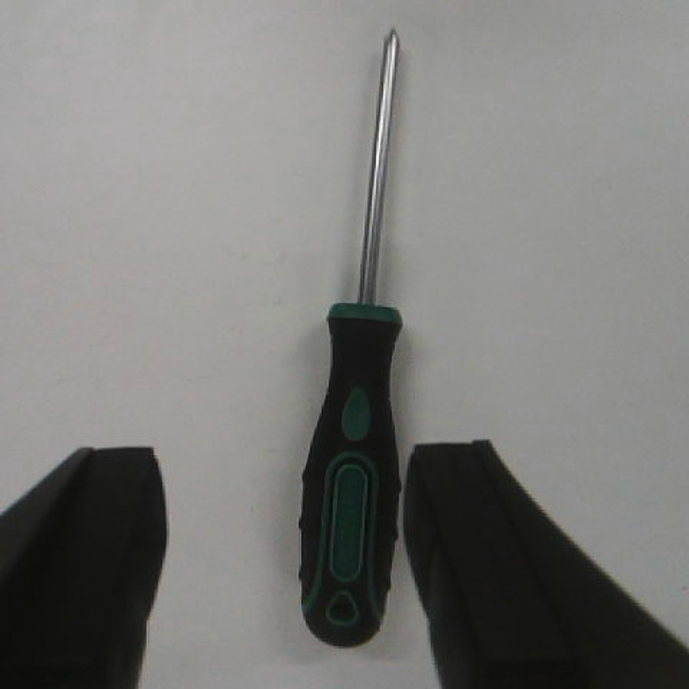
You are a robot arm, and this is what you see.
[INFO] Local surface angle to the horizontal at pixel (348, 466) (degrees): 7
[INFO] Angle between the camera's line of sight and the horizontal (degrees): 85
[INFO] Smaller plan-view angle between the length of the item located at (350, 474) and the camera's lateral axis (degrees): 87
